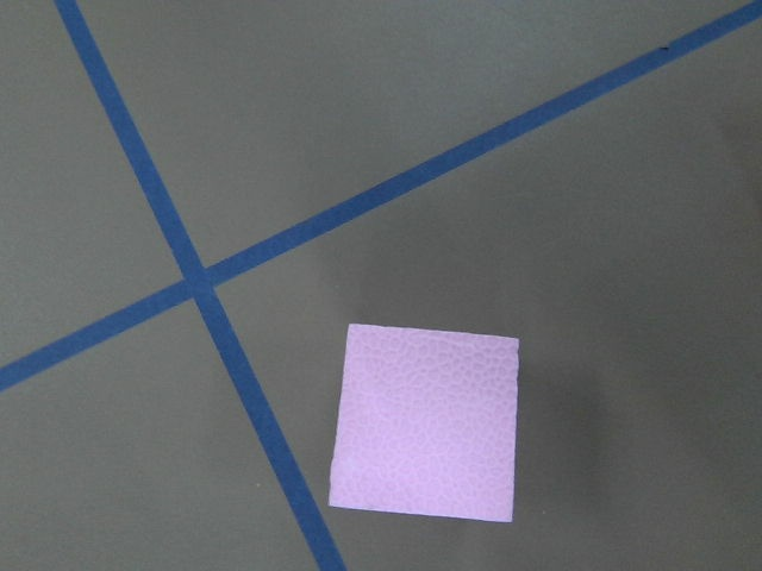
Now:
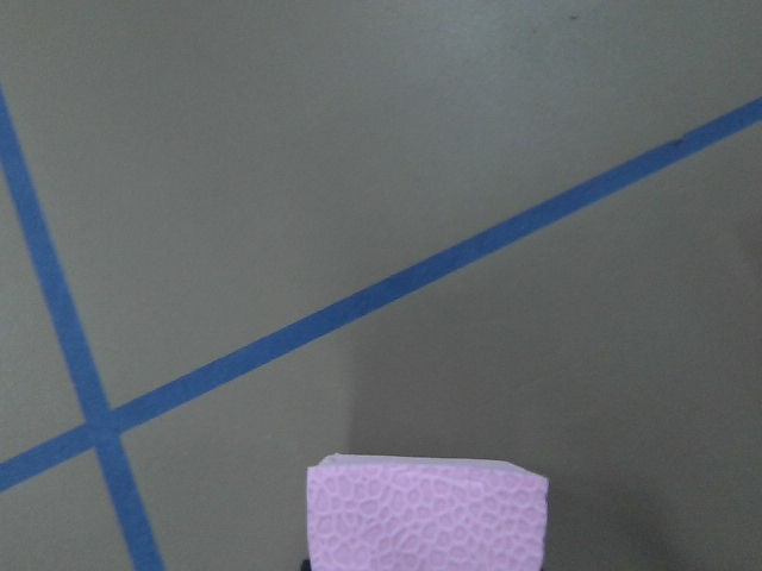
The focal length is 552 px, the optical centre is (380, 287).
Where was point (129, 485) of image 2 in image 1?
[223, 327]
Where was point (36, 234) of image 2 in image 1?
[128, 128]
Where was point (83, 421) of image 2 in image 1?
[182, 278]
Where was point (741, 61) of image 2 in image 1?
out of view
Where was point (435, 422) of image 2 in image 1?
[468, 275]
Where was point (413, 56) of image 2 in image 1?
out of view
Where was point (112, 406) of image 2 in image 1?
[205, 265]
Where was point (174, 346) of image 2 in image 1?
[252, 218]
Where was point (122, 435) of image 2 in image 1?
[216, 288]
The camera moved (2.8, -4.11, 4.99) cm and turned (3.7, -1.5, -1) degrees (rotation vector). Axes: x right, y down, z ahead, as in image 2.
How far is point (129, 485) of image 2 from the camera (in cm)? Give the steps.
In image 1: (223, 327)
Lens distortion: small
Corrected for the turn = (223, 327) rotated by (-3.7, 1.5, 1) degrees = (237, 360)
Shift in y = 360 - 485 = -125 px
Pixels from centre = 360 - 287 = 73 px
Depth = (focal length * move down - pixels from centre * move ahead) / shift = (552 * (-4.11) - 73 * 4.99) / (-125) = (-2268.72 - 364.27) / (-125) = -2632.99 / (-125) = 21.1 cm
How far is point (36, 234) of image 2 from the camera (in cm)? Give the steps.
In image 1: (128, 128)
Lens distortion: small
Corrected for the turn = (128, 128) rotated by (-3.7, 1.5, 1) degrees = (152, 163)
Shift in x = 152 - 36 = 116 px
Pixels from centre = 152 - 380 = -228 px
Depth = (focal length * move right - pixels from centre * move ahead) / shift = (552 * 2.8 - (-228) * 4.99) / 116 = (1545.6 - (-1137.72)) / 116 = 2683.32 / 116 = 23.1 cm
